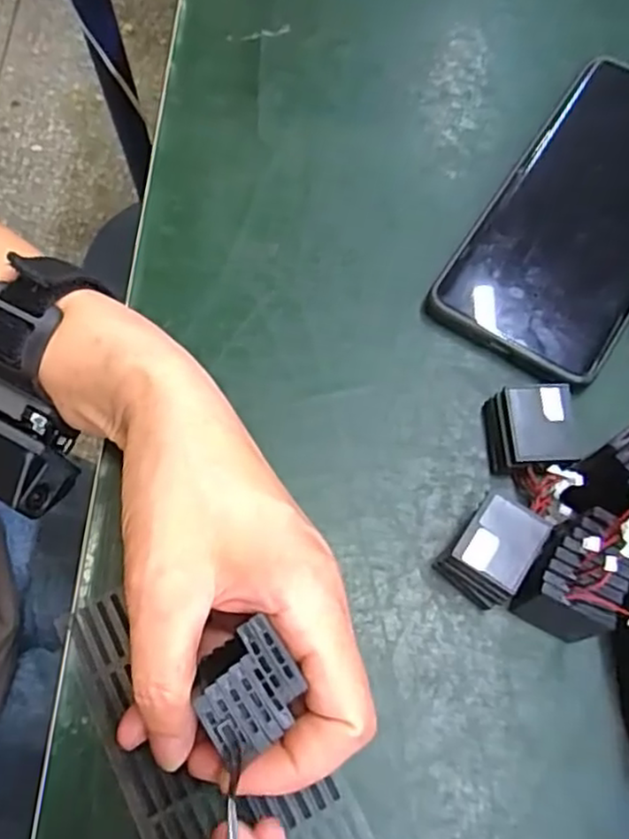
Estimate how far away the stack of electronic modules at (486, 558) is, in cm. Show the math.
Endpoints: (528, 509), (463, 594)
Actual size ≈ 4.0 cm
Size in pixels = √((528 − 463)² + (594 − 509)²) = 107 px
Focal length ≈ 700 px
Depth = focal length × actual size / size in pixels = 700 × 4.0 / 107 = 26.2 cm
